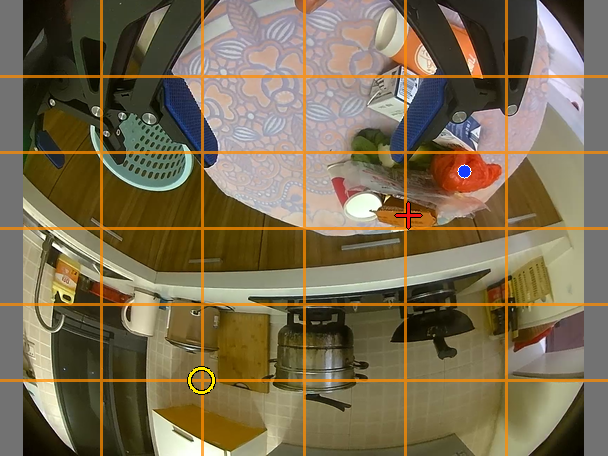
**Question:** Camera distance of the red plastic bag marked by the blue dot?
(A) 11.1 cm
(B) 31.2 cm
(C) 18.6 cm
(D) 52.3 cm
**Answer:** C

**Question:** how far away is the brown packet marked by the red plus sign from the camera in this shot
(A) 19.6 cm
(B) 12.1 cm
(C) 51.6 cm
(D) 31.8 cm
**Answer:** A

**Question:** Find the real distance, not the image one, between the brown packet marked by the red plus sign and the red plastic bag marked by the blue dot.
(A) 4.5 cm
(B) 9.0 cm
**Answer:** B

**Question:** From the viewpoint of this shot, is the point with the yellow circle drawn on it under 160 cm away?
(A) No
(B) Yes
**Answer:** B

